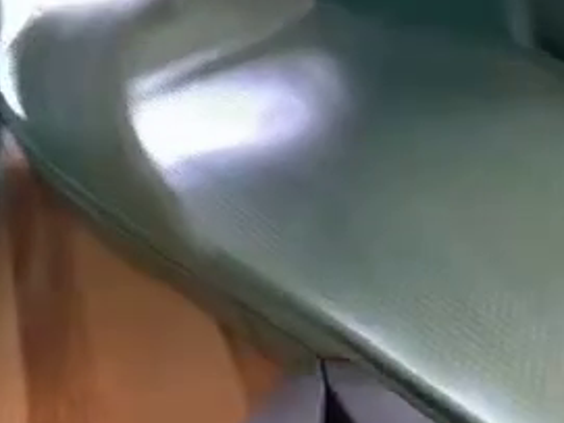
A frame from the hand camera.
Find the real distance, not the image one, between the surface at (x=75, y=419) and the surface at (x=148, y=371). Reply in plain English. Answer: It's about 0.018 m.
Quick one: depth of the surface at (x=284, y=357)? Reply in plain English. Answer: Around 0.129 m.
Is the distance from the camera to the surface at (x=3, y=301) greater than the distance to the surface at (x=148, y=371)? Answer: Yes.
